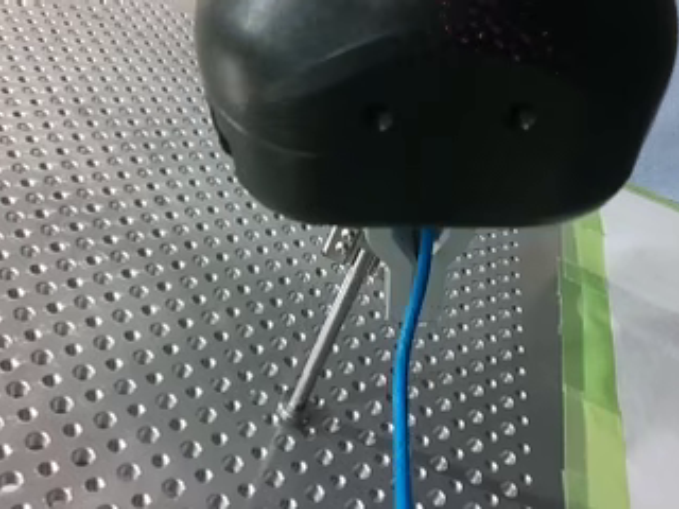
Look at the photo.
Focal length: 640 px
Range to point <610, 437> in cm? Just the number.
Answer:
38.7
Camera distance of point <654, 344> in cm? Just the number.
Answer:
48.4
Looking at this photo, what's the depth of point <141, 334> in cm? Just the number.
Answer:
33.5
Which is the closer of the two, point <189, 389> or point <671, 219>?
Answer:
point <189, 389>
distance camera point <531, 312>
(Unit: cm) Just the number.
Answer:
45.5
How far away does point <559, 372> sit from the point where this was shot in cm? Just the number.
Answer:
41.7
